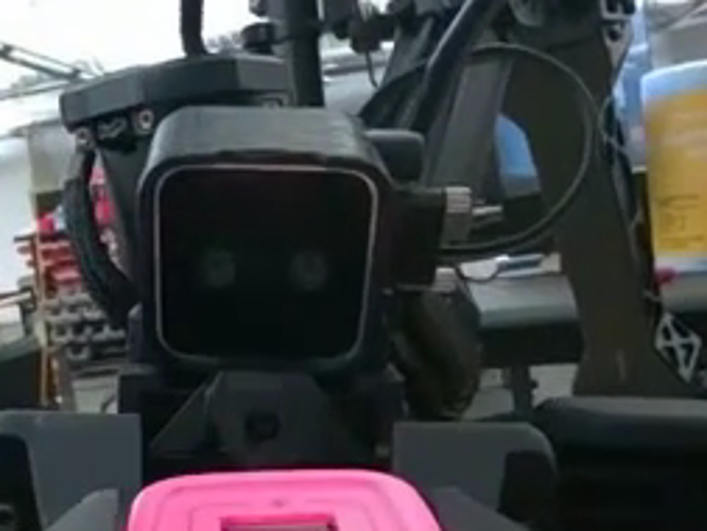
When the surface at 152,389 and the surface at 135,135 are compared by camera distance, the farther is the surface at 135,135.
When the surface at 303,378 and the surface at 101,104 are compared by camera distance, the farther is the surface at 101,104.
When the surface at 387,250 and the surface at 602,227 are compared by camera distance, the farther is the surface at 602,227.
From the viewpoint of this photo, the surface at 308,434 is 175 mm away.
